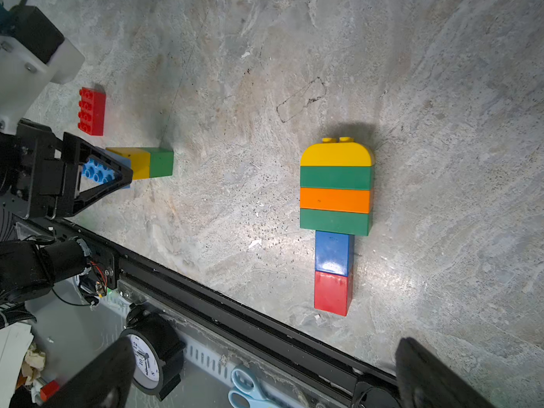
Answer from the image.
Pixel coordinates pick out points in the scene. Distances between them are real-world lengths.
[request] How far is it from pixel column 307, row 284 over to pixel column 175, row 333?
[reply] about 24.5 centimetres
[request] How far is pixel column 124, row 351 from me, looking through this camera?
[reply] about 8.8 centimetres
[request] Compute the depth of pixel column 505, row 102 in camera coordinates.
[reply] about 20.8 centimetres
